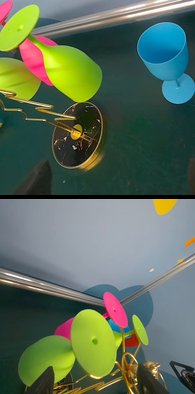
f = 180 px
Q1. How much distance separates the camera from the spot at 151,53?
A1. 33.8 cm

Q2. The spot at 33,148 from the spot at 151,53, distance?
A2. 44.1 cm

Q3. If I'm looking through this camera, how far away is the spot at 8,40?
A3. 25.7 cm

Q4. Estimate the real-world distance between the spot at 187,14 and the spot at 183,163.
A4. 37.1 cm

